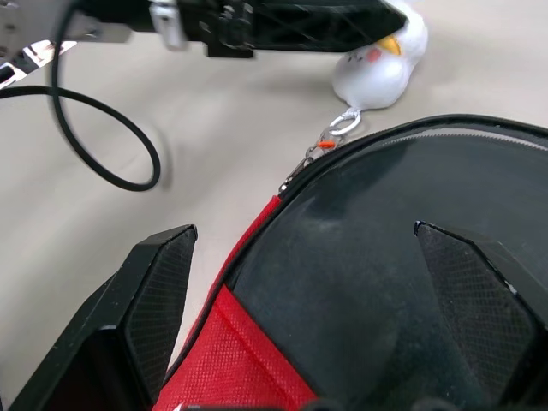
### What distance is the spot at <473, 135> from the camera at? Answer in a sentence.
Along the camera's viewing axis, the spot at <473, 135> is 7.1 inches out.

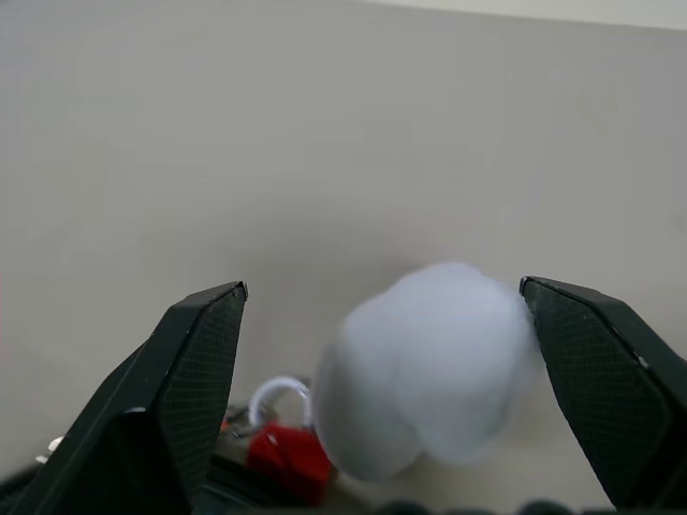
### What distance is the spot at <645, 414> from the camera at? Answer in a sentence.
Along the camera's viewing axis, the spot at <645, 414> is 2.5 inches out.

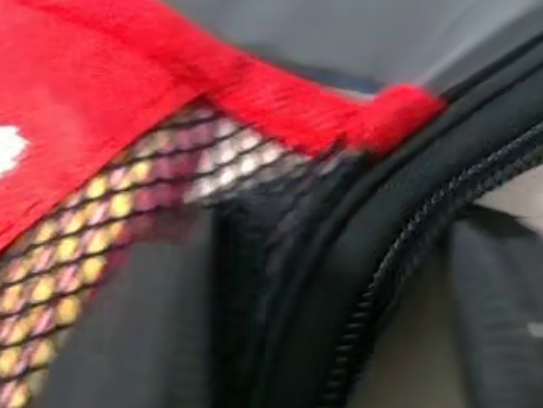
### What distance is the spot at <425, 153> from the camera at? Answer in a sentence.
Along the camera's viewing axis, the spot at <425, 153> is 3.5 inches out.

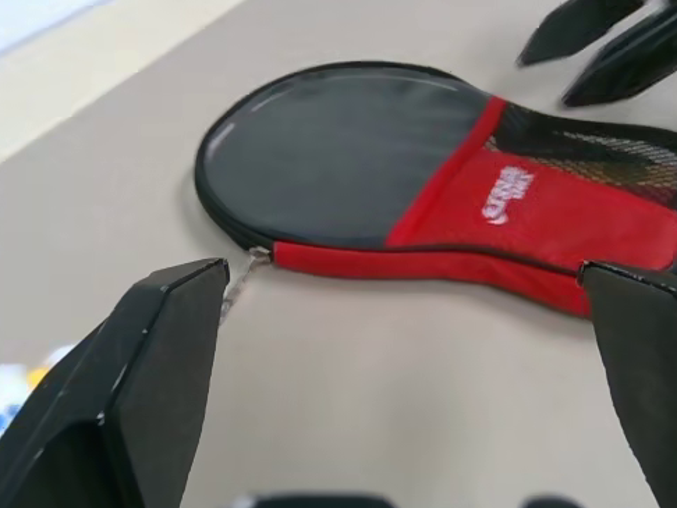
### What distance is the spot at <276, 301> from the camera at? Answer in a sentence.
Along the camera's viewing axis, the spot at <276, 301> is 10.4 inches out.

